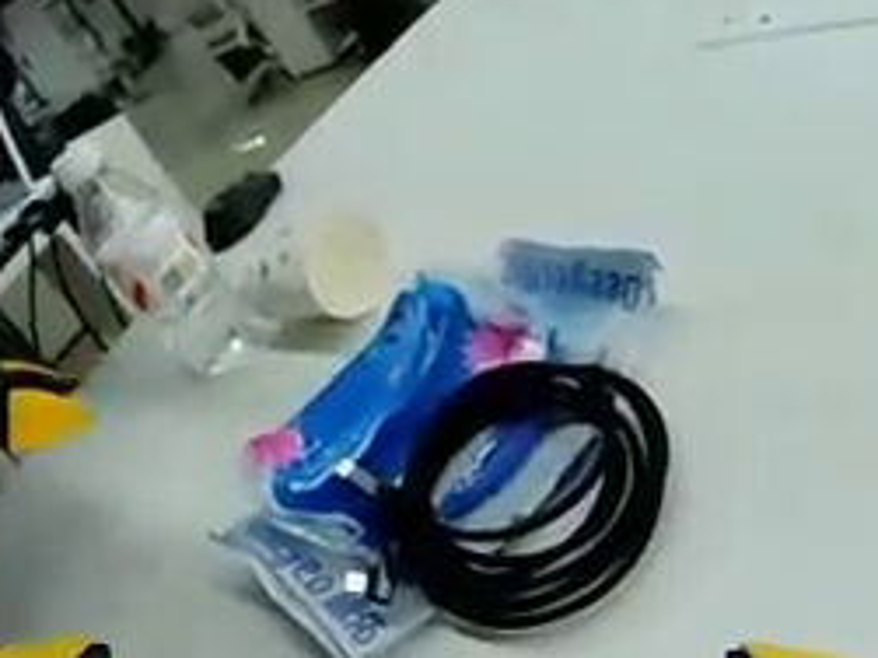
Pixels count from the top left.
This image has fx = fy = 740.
1. Measure how far the bottle at [138, 239] and the paper cup at [327, 267] are from each other.
Roughly 4.7 inches in a straight line.
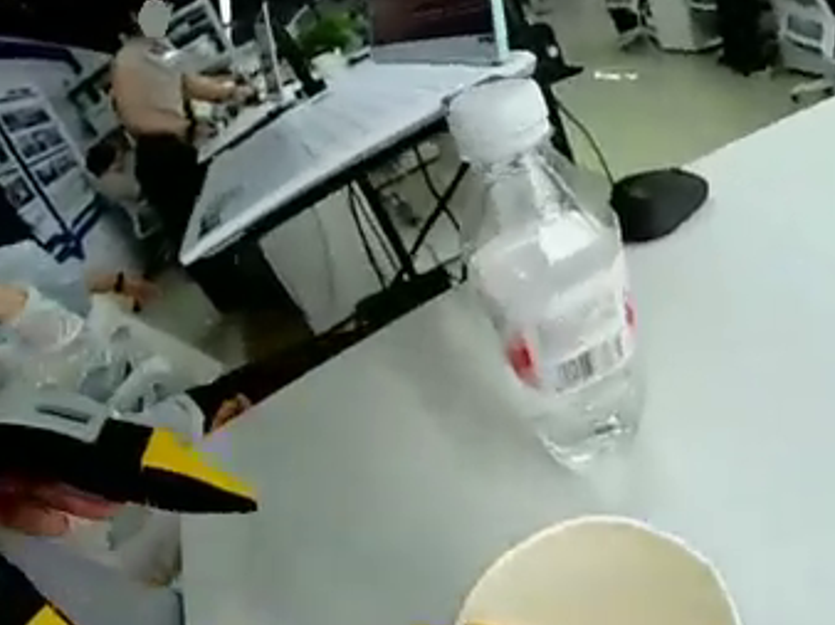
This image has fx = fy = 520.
2. Measure how far the black mouse at [653, 203] and the bottle at [544, 253] are from each other.
Roughly 9.3 inches in a straight line.
